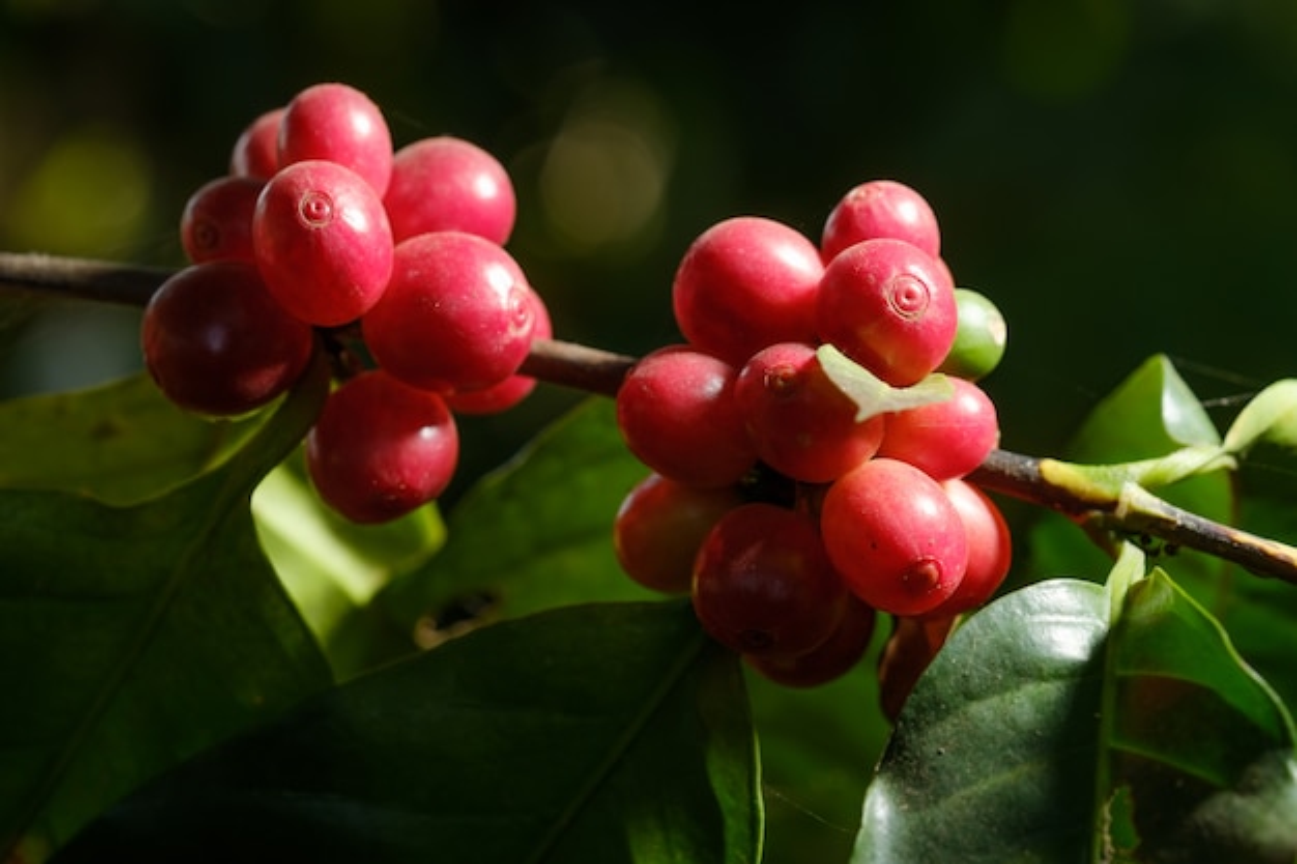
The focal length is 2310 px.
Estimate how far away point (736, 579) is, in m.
0.195
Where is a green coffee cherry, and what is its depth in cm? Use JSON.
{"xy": [976, 336], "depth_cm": 20.7}
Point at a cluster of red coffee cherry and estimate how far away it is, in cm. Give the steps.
Position in the image: (809, 446)
Opposite edges: (784, 682), (854, 189)
Span in pixels = sqrt((854 - 784)^2 + (682 - 189)^2) = 498 px
Physical span ≈ 4.3 cm
Distance = focal length * physical span / span in pixels = 2310 * 4.3 / 498 = 19.9 cm
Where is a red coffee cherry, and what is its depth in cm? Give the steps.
Position in the image: (222, 340)
Opposite edges: (146, 309), (301, 373)
Span in pixels = sqrt((301 - 146)^2 + (373 - 309)^2) = 168 px
Physical span ≈ 1.5 cm
Distance = focal length * physical span / span in pixels = 2310 * 1.5 / 168 = 20.6 cm
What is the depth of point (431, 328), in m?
0.205
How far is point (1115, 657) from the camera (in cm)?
19.3
